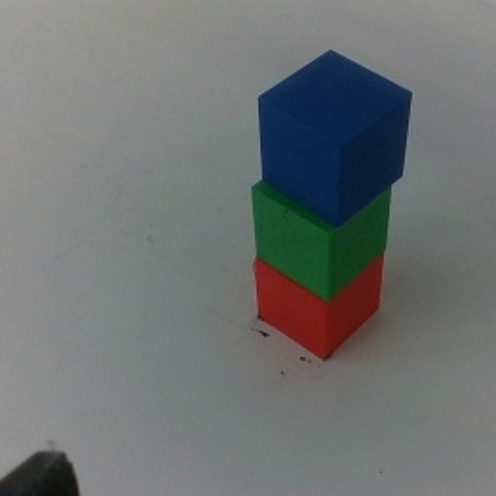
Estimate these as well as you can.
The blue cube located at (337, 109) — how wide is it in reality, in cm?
Close to 7.4 cm.
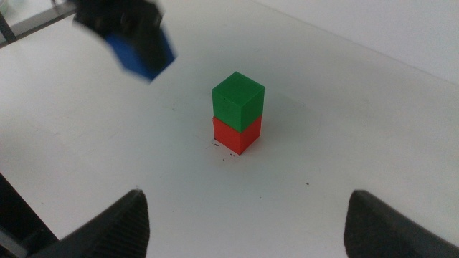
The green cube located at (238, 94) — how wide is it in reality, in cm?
Close to 7.2 cm.
